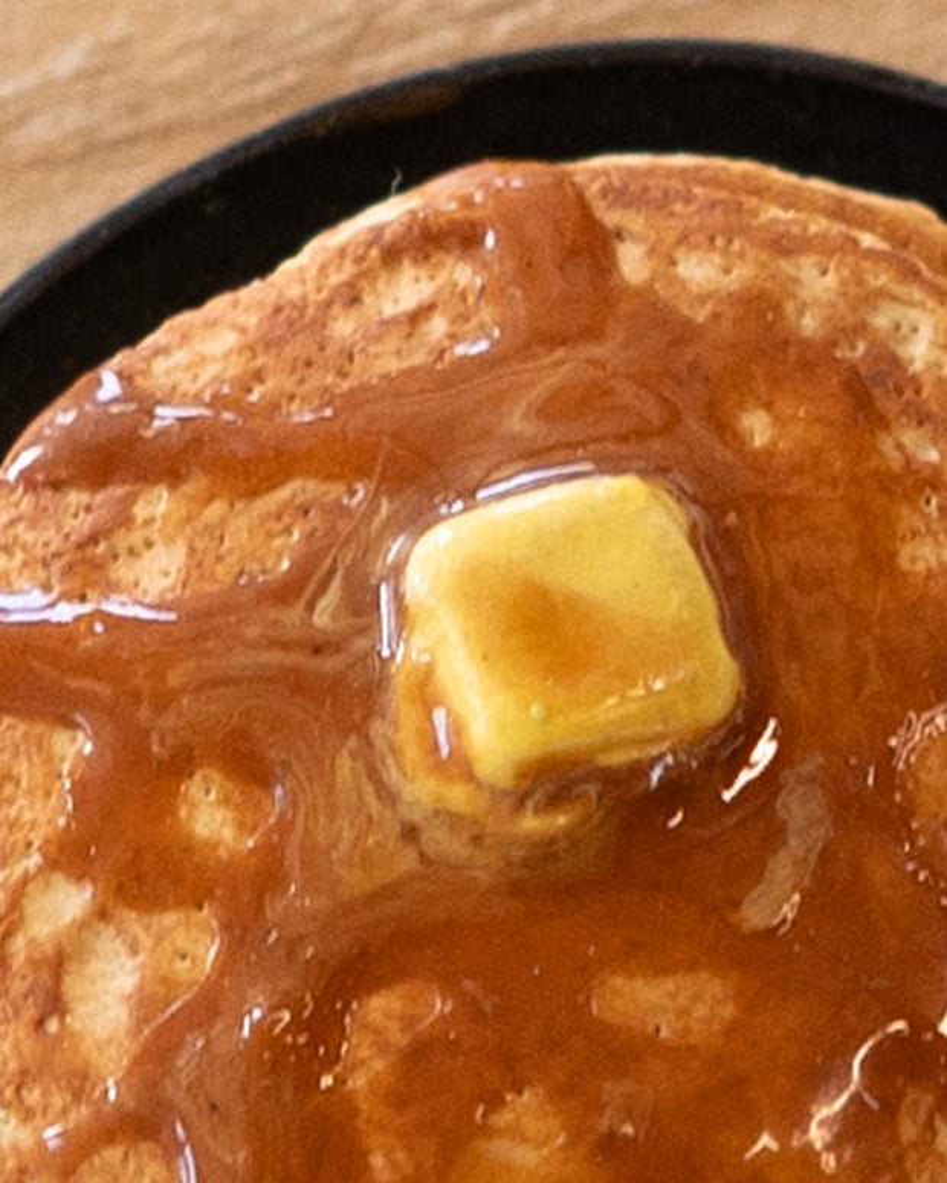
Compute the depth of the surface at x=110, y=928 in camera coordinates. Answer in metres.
0.252 metres
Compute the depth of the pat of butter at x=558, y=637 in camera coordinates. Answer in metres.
0.243 metres
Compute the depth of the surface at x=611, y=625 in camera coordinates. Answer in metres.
0.243 metres
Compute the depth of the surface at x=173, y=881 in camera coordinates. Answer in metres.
0.251 metres
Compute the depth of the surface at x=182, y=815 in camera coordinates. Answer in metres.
0.252 metres
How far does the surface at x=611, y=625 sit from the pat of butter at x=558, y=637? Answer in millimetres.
5 millimetres
